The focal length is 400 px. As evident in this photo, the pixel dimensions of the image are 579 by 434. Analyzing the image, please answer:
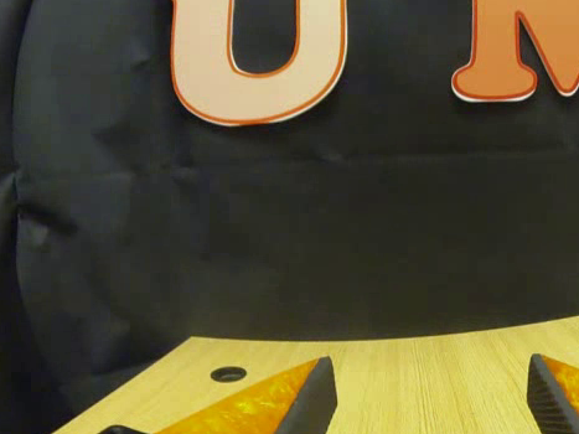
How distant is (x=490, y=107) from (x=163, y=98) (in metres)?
0.477

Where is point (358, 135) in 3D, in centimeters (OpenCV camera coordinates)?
(8.8, -12.0, 50.4)

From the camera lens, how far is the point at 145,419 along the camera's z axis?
1.493 ft

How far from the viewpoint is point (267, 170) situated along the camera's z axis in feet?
1.823

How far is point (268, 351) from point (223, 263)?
0.177 metres

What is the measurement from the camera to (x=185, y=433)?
9.4 cm

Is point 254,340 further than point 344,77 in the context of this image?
Yes

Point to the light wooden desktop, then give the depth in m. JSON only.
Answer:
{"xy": [403, 407], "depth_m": 0.436}

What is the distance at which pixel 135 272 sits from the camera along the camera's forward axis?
638 mm

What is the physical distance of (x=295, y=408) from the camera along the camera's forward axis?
0.108m

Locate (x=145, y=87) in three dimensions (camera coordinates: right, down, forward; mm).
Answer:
(-243, -217, 574)

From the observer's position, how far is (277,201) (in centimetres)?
56.5

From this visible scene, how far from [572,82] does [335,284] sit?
480 millimetres

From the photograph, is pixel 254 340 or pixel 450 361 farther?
pixel 254 340

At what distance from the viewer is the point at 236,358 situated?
61.5 centimetres

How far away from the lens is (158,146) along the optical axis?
58.6cm

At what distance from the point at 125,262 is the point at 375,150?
45.3cm

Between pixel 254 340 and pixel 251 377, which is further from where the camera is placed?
pixel 254 340
